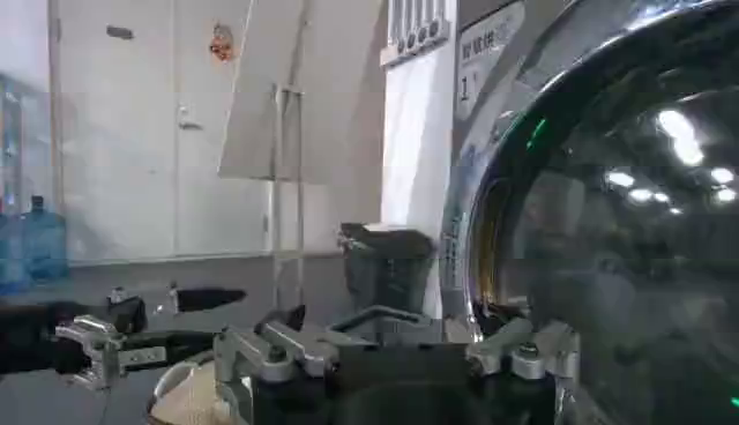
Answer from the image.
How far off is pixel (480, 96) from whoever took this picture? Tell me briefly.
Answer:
Approximately 0.520 m.
